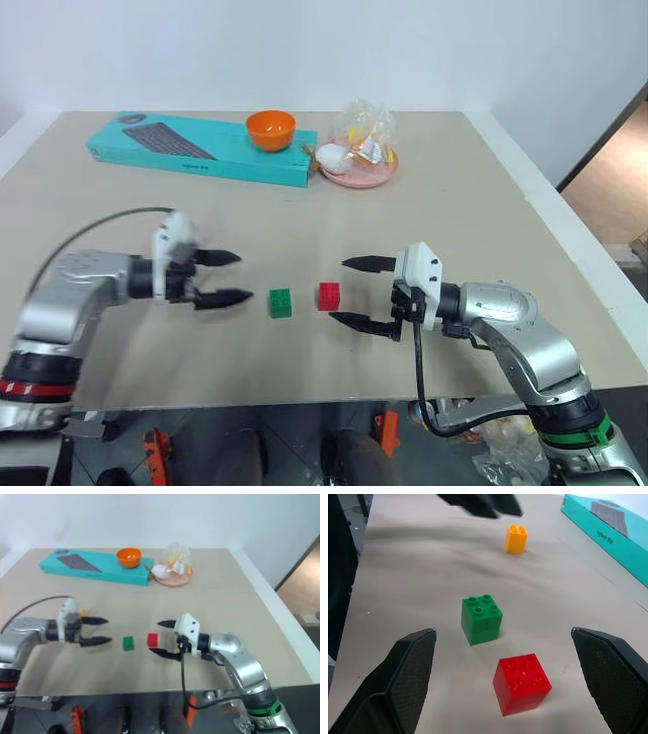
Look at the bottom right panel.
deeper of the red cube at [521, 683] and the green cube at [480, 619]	green cube
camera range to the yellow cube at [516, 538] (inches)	13
